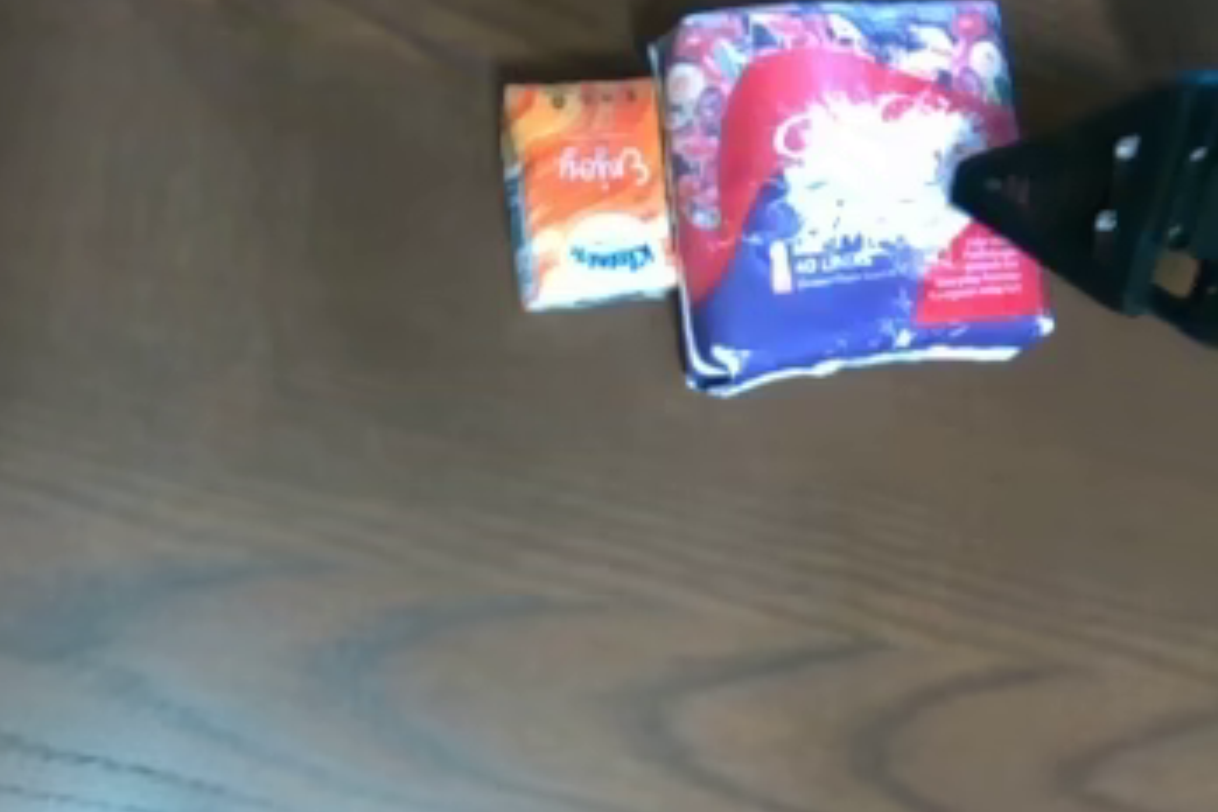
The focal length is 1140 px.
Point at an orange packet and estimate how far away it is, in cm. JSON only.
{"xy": [582, 131], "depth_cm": 38.9}
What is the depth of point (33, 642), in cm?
37.9
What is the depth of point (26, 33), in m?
0.375
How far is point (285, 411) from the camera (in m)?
0.398
